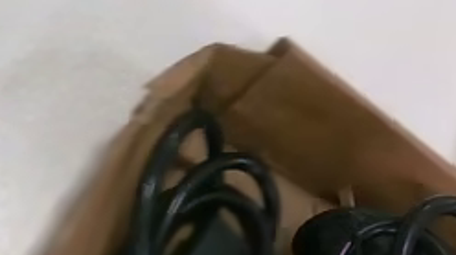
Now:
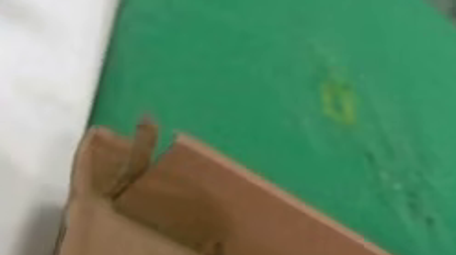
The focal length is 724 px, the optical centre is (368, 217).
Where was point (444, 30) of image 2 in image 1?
out of view
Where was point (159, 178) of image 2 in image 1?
out of view
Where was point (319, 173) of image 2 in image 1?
out of view
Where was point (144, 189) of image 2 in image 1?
out of view
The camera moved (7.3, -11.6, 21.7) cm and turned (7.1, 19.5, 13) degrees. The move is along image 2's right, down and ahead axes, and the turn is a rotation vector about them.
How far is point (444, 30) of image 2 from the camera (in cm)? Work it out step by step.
In image 1: out of view, so can't triangulate
Depth ≈ 82.0 cm
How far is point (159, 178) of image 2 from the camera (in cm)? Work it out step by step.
In image 1: out of view, so can't triangulate
Depth ≈ 31.4 cm
